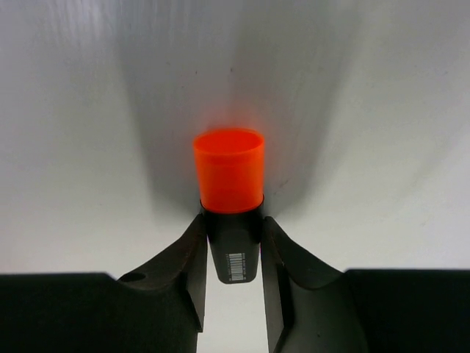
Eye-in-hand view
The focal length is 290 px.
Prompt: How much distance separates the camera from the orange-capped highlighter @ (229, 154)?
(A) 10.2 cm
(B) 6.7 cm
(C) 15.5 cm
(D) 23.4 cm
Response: A

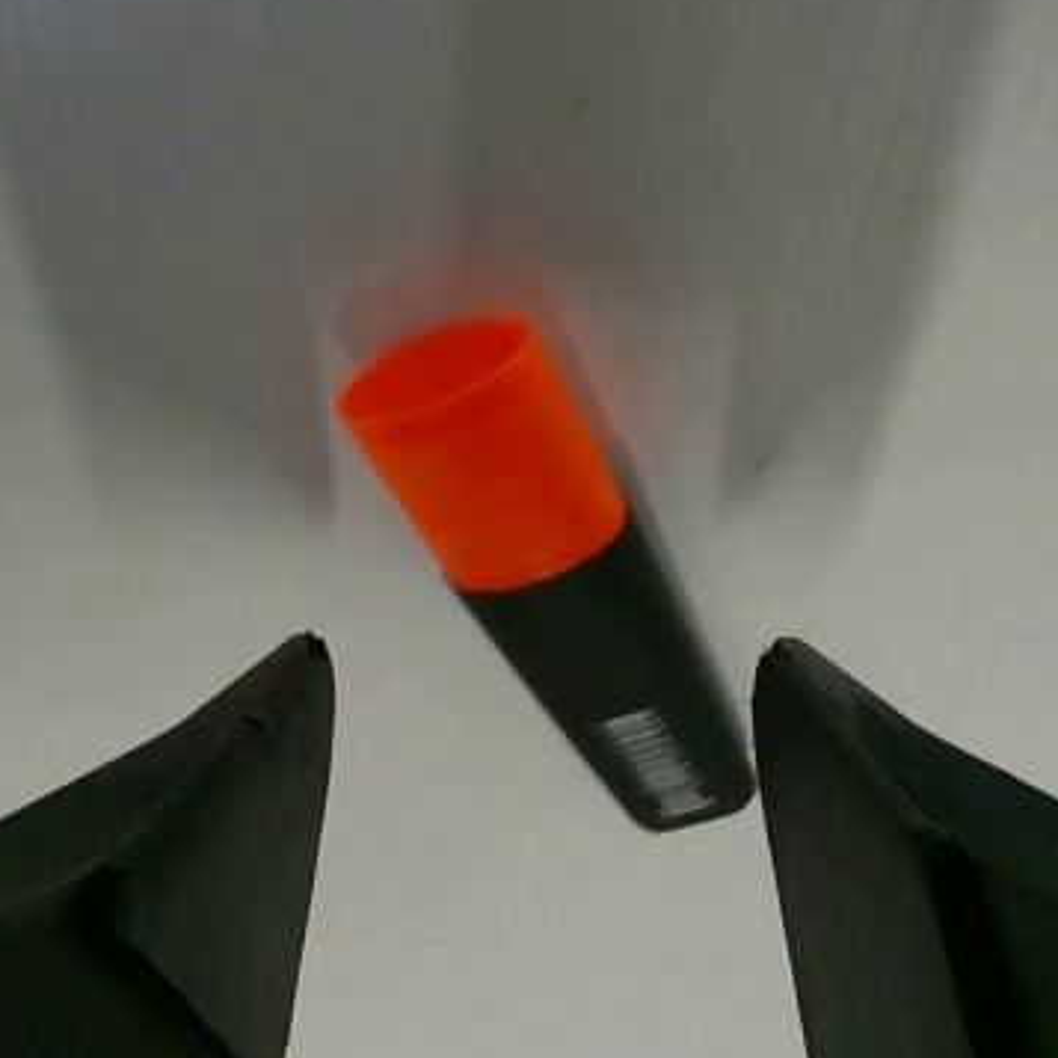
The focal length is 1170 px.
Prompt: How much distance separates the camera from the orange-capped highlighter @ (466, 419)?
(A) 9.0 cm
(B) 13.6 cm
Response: B

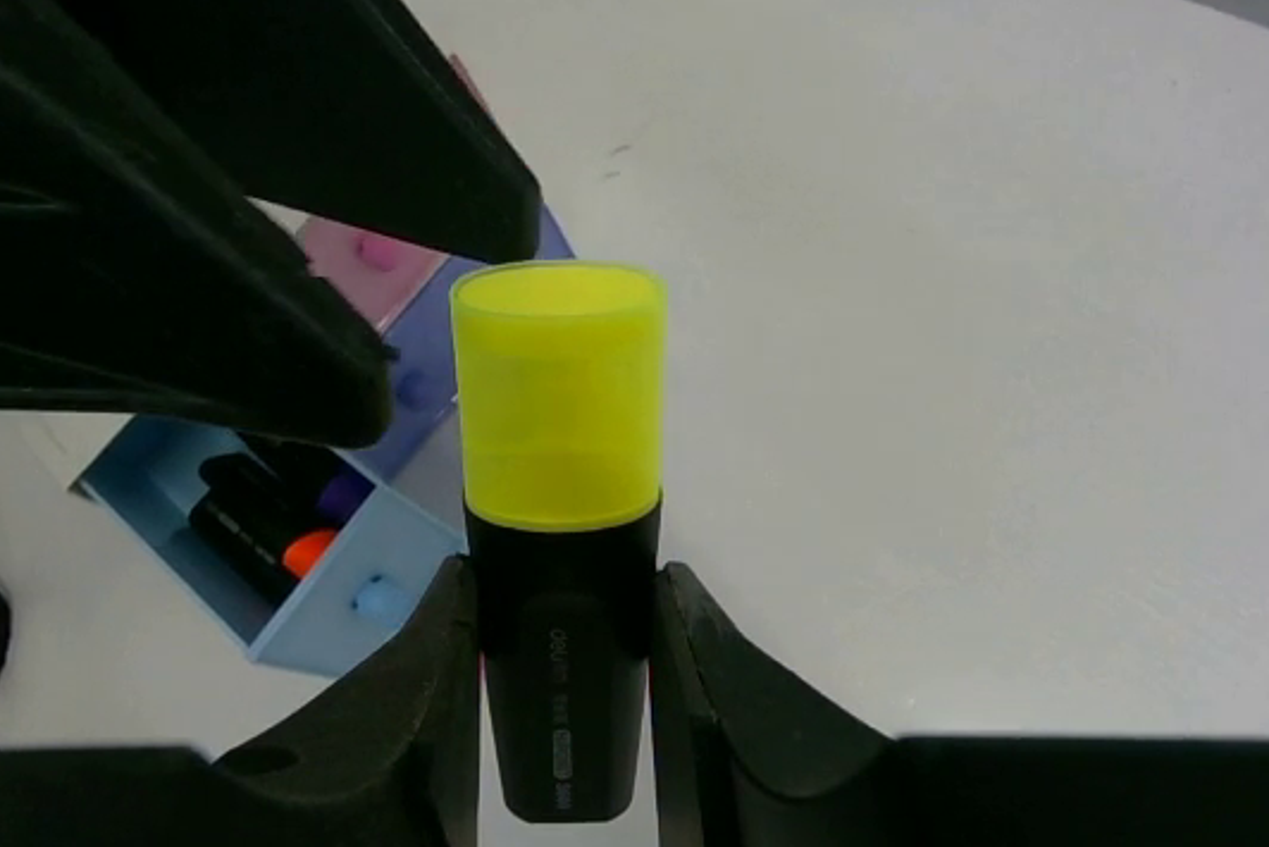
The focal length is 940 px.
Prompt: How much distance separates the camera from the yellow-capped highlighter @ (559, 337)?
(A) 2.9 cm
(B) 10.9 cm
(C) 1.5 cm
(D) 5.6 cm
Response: B

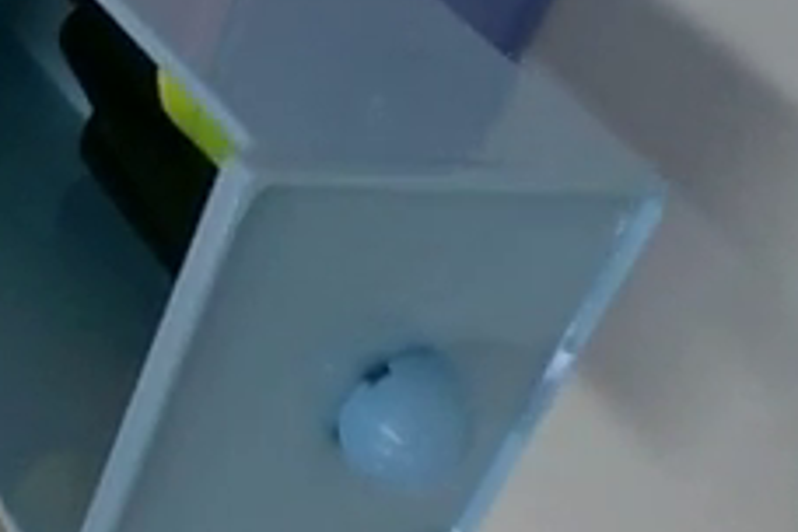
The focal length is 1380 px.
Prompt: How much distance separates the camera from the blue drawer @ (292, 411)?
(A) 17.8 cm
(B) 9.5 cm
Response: A

